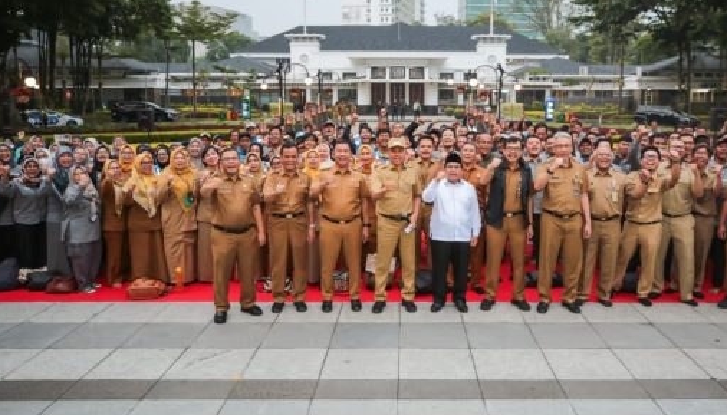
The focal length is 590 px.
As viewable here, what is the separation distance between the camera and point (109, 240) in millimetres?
8392

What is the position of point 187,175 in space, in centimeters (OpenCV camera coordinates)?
(-240, -44, 830)

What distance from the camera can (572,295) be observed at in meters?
7.16

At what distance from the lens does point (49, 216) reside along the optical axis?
27.4 ft

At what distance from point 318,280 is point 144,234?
7.96 feet

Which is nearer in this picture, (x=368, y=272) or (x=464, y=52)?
(x=368, y=272)

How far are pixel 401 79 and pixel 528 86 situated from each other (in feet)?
37.5

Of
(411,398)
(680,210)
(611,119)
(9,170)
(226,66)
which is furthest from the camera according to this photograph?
(226,66)

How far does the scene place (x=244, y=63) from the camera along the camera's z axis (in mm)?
55740

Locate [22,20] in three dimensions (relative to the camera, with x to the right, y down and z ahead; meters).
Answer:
(-16.36, -9.02, 29.45)

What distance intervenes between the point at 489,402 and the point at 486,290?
258cm

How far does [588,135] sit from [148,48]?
76474 millimetres

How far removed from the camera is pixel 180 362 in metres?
5.91

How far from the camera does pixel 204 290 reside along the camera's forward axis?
8329 millimetres

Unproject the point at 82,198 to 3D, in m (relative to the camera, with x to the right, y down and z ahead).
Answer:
(-3.65, -0.12, 8.02)

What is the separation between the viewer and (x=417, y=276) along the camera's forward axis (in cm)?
794

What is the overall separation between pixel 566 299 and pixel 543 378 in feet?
6.87

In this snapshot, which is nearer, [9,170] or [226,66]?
[9,170]

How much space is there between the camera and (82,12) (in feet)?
77.3

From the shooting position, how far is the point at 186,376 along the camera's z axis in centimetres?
558

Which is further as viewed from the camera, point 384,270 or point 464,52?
point 464,52

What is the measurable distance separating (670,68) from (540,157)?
50.3m

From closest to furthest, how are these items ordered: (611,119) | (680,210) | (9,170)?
(680,210) → (9,170) → (611,119)
